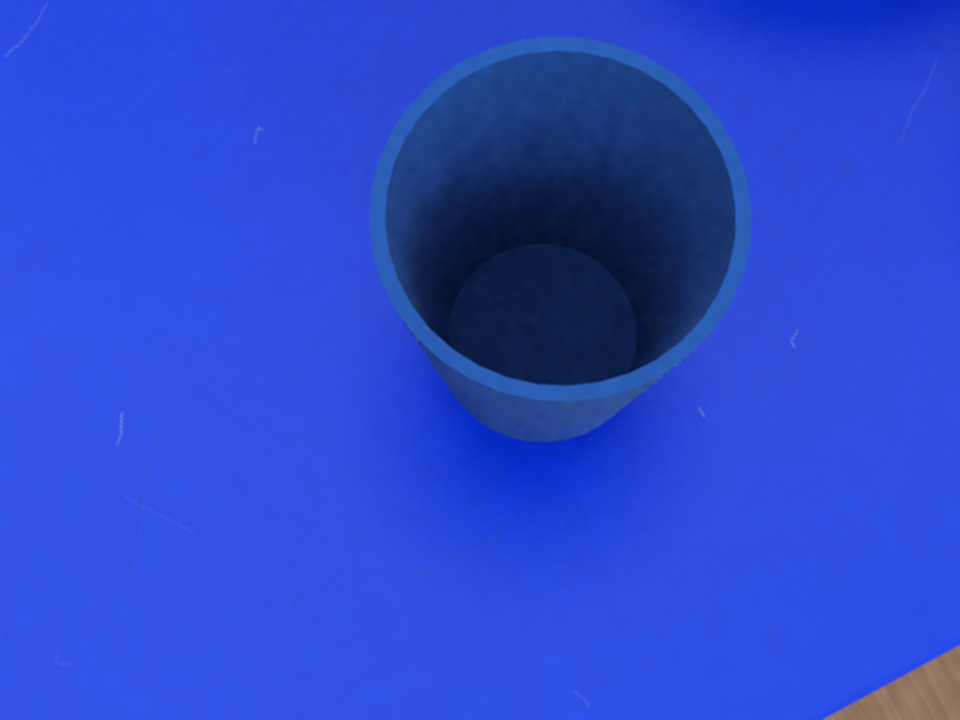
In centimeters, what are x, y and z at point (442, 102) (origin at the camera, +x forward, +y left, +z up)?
(36.1, 0.7, 5.0)

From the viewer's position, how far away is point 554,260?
0.446 metres

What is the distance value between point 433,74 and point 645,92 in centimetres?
10.7

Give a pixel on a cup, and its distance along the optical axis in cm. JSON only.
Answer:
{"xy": [558, 230], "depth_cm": 43.9}

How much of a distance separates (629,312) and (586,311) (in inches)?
0.41

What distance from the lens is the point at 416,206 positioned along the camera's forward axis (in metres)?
0.380

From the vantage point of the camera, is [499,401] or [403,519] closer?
[499,401]

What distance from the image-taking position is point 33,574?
0.432 m

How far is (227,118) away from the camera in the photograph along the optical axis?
18.04 inches

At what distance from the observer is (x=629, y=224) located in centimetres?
41.7

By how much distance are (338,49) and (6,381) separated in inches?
4.54

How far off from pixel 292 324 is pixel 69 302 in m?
0.054

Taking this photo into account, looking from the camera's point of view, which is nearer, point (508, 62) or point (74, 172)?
point (508, 62)

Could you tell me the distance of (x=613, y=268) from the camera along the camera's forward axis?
17.40 inches

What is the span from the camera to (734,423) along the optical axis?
441 mm

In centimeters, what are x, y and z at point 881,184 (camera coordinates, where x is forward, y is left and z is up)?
(45.5, -9.9, 4.3)

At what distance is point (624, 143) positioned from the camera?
38.8cm

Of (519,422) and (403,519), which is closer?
(519,422)
